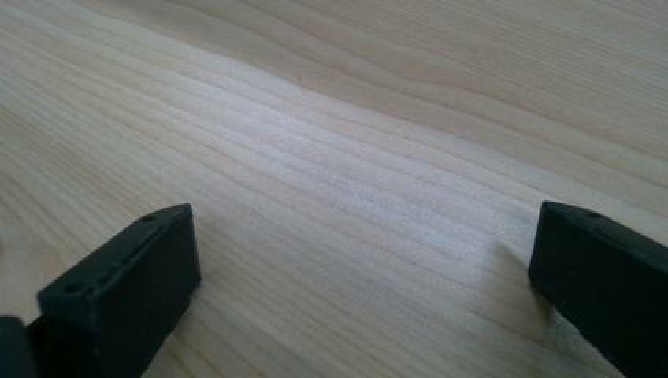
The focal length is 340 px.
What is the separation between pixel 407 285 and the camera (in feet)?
0.31

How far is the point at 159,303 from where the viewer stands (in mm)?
66

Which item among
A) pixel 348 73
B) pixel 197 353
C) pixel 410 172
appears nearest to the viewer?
pixel 197 353

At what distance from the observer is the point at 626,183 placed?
10.9cm

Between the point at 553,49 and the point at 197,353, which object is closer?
the point at 197,353

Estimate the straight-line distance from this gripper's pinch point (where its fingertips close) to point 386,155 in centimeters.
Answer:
2.0

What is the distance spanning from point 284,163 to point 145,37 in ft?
0.28

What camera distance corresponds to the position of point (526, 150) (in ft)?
0.38

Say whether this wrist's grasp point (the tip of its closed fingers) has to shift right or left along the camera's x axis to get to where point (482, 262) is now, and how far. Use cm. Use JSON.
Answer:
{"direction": "right", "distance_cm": 3.4}

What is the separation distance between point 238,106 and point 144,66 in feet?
0.15

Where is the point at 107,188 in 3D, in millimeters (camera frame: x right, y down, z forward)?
(-72, 0, 109)

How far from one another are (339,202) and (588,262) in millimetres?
63

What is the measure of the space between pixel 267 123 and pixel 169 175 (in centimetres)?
3.6

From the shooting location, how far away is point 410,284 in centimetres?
9.5

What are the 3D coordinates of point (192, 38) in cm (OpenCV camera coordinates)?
(-5.8, -6.2, 14.0)

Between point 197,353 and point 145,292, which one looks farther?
point 197,353

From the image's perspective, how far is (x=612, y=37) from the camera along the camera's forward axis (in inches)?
5.51

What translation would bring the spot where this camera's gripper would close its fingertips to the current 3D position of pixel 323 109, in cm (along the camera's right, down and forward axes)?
(-1.2, -3.5, 1.1)

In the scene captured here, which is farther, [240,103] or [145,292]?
[240,103]

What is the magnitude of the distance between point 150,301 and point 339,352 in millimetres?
48

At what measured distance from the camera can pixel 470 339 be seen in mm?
88

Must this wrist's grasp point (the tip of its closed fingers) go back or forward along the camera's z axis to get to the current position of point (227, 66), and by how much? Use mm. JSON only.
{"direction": "forward", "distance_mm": 20}

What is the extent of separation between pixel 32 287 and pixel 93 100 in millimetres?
68

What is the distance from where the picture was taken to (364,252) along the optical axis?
0.324 feet

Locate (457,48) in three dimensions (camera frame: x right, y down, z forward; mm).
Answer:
(50, -57, 137)

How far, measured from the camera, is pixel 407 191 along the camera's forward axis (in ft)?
0.35

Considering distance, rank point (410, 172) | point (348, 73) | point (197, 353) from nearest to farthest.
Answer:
1. point (197, 353)
2. point (410, 172)
3. point (348, 73)
